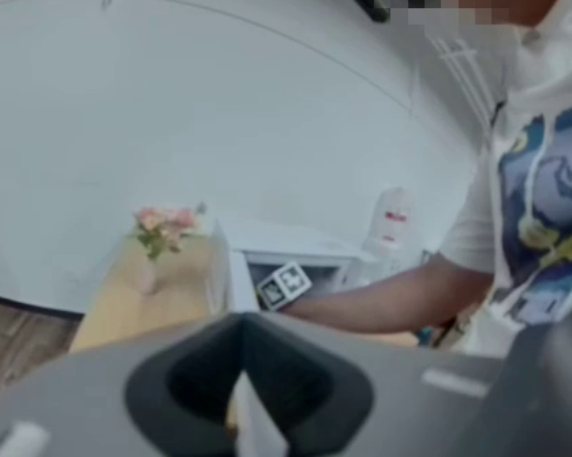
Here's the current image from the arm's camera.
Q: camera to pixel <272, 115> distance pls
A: 1165mm.
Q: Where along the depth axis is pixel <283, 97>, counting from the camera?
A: 1166mm.
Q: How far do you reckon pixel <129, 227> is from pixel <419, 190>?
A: 2820mm.
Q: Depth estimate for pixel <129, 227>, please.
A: 929mm.
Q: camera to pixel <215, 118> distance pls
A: 999mm.
